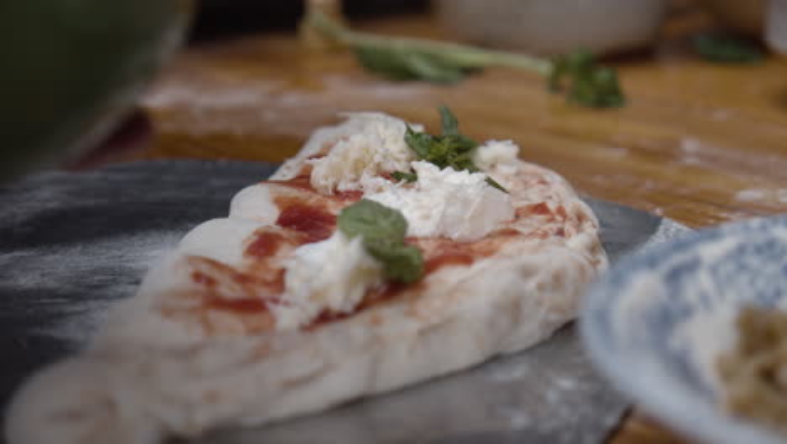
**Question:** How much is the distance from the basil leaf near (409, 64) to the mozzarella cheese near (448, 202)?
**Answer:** ~32.5 centimeters

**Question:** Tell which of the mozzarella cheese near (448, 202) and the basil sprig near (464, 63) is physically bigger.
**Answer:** the basil sprig

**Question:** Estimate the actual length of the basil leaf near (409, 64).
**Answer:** ~6.2 centimeters

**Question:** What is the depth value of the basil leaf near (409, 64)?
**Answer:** ~83.3 centimeters

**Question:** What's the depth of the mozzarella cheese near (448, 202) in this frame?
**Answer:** ~51.8 centimeters

